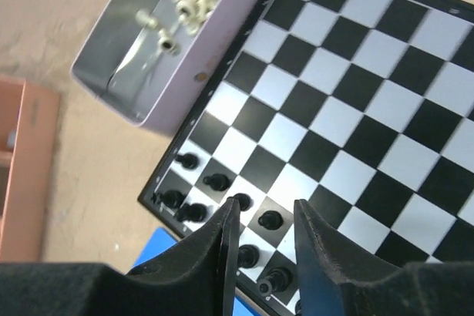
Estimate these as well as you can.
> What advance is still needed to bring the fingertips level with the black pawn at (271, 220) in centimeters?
6
